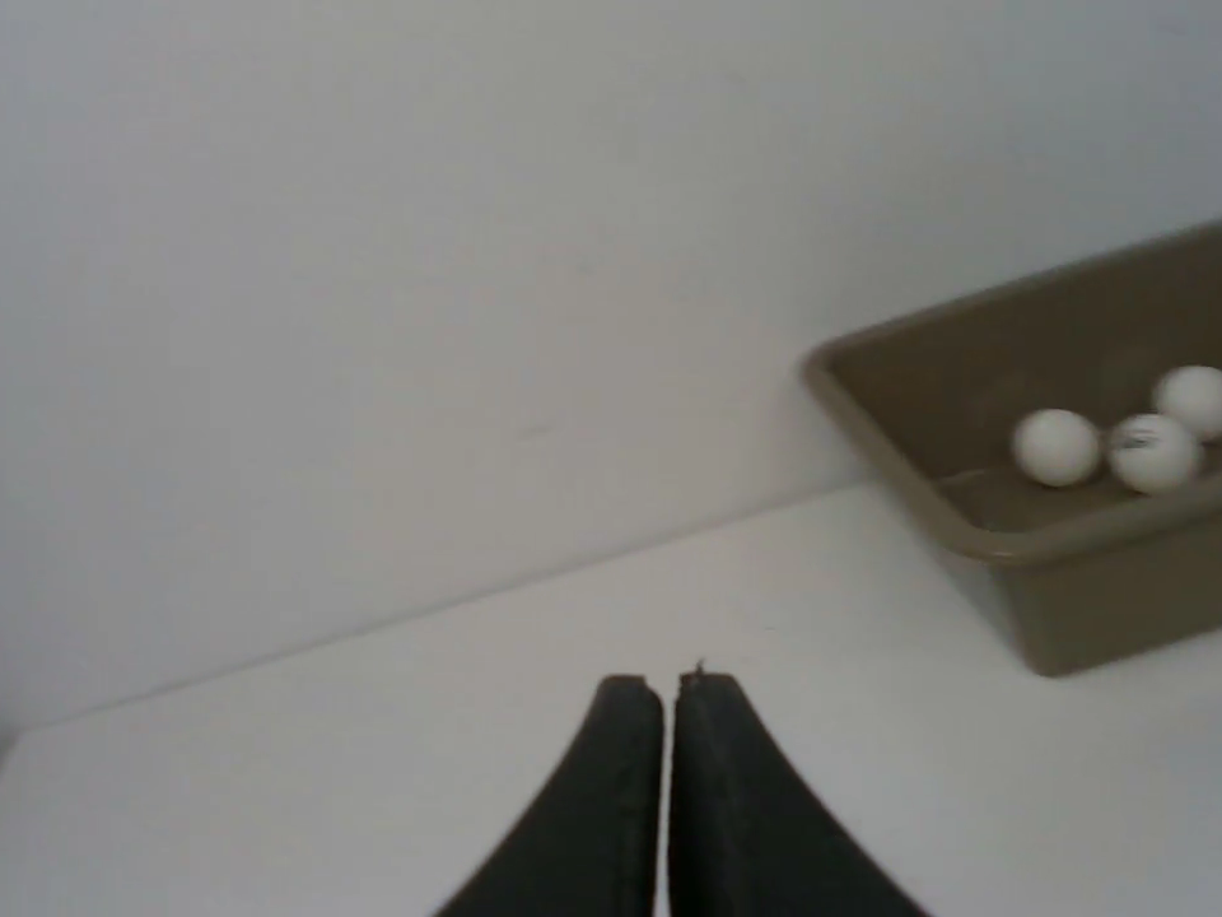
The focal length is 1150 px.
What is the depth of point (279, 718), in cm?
59.4
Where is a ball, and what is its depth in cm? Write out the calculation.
Position in the image: (1053, 443)
Edges: (1056, 409), (1056, 485)
Size in the image = 485 − 409 = 76 px
Actual size ≈ 4.0 cm
Distance = focal length × actual size / size in the image = 1150 × 4.0 / 76 = 60.5 cm
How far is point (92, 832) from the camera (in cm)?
55.0
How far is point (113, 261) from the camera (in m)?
0.53
